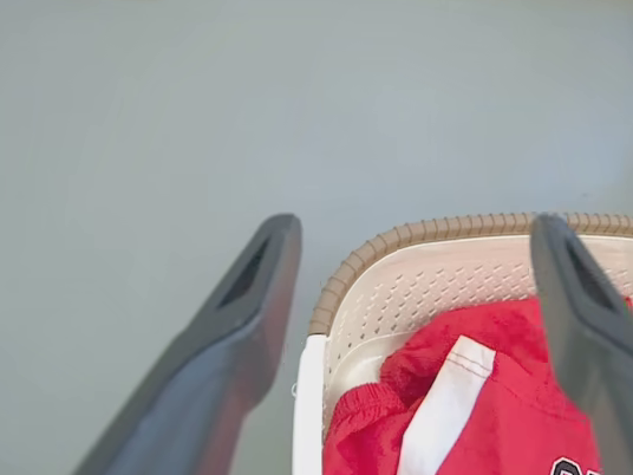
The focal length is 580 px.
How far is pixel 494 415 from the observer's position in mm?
332

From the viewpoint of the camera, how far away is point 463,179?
46.3 cm

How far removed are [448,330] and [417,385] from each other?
40 millimetres

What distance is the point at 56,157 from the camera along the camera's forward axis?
1.401 ft

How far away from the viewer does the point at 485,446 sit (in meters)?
0.32

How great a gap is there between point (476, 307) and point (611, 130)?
0.26 meters

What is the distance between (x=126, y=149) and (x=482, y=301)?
0.900 ft

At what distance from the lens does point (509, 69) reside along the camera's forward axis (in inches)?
20.21

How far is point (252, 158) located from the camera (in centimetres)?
44.6

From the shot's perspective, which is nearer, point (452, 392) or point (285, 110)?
point (452, 392)

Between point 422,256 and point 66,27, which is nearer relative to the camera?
point 422,256

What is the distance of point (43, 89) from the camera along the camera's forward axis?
44.4 cm

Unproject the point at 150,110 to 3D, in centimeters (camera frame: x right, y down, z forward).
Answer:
(-12.4, -9.6, 45.0)

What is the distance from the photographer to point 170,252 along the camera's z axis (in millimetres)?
413

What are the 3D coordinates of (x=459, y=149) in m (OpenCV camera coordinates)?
(0.120, -0.074, 0.473)

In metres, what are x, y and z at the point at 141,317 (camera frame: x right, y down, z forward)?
(-0.112, 0.051, 0.396)

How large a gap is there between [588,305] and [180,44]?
451mm

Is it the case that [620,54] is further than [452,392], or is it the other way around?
[620,54]

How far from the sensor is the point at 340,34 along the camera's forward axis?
1.644ft

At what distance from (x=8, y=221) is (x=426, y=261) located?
10.99 inches

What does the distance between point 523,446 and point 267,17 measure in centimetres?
38.9
